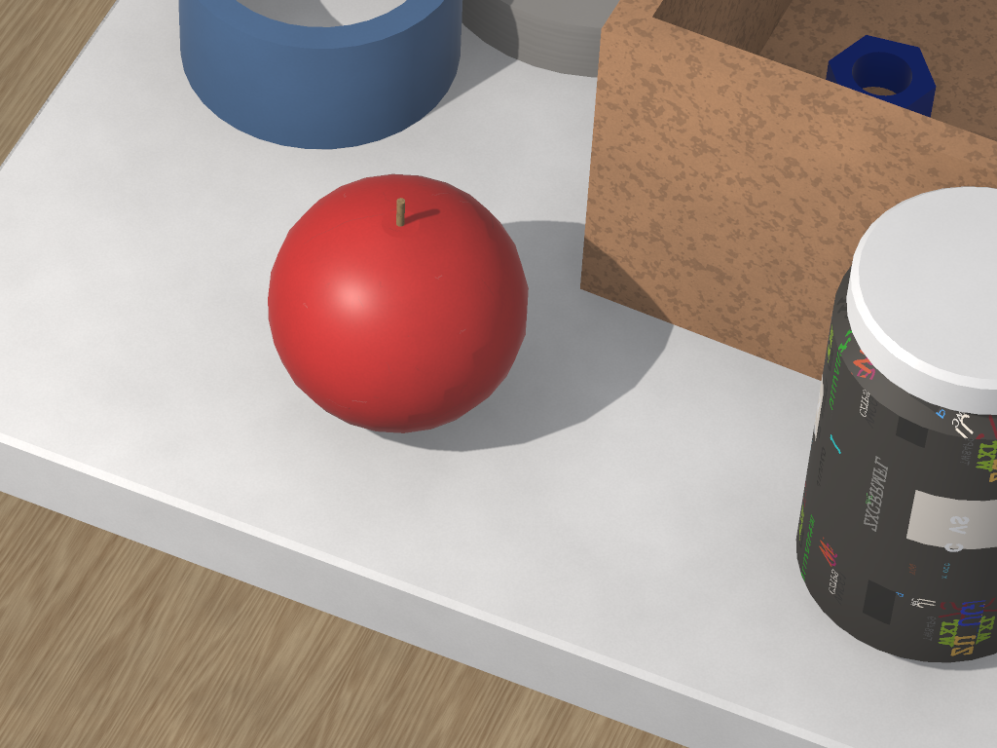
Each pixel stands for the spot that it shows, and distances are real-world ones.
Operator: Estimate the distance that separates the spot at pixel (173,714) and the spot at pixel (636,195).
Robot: 105 centimeters
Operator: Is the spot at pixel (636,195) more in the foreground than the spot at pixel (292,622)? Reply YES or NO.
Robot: YES
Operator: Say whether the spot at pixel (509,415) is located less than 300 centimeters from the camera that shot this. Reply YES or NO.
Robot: YES
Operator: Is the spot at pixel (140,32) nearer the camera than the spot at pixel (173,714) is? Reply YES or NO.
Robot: YES
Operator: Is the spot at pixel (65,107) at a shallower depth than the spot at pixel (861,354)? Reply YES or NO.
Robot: NO
